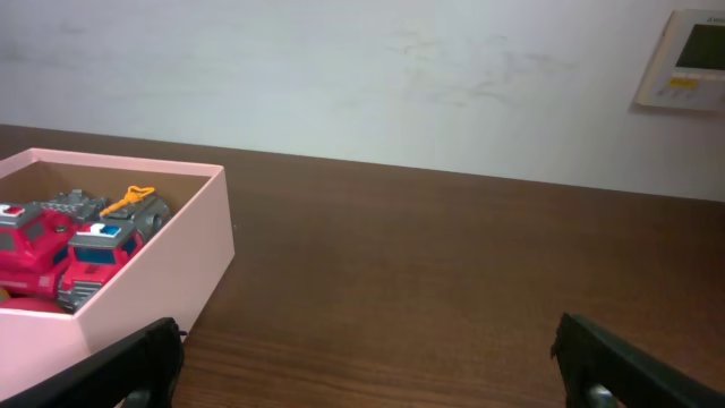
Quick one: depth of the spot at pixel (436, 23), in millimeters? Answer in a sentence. From the lens, the spot at pixel (436, 23) is about 510 millimeters away.
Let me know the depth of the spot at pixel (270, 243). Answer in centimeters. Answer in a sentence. The range from the camera to the spot at pixel (270, 243) is 41 centimeters.
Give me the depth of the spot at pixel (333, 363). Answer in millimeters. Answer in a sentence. The distance from the camera to the spot at pixel (333, 363) is 283 millimeters.
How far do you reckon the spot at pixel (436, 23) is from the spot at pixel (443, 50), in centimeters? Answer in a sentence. The segment joining the spot at pixel (436, 23) and the spot at pixel (443, 50) has a length of 4 centimeters.
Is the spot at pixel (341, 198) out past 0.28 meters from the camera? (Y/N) Y
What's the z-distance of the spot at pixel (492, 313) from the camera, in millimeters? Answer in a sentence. The distance from the camera to the spot at pixel (492, 313) is 341 millimeters.
